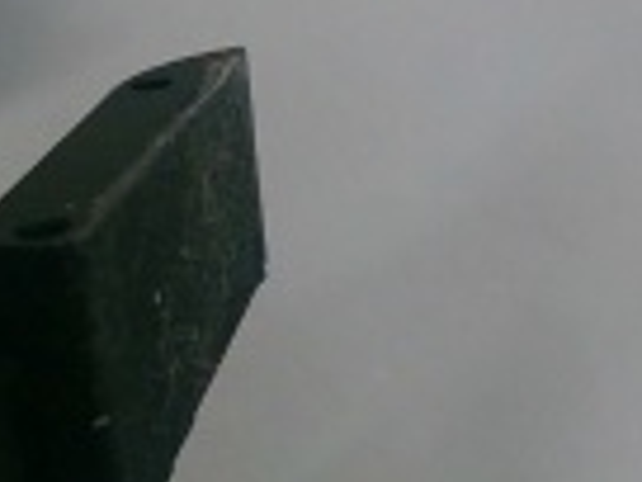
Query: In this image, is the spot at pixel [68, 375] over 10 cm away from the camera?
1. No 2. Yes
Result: 1
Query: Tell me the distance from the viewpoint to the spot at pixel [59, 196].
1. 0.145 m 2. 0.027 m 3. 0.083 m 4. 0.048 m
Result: 3
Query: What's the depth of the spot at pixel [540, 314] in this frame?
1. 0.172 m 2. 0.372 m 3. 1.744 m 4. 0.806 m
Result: 1
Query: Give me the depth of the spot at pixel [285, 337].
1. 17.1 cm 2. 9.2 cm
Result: 1
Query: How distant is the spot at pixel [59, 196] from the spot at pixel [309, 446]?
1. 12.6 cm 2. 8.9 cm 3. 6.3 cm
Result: 2
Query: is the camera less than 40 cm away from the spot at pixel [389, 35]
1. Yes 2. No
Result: 1
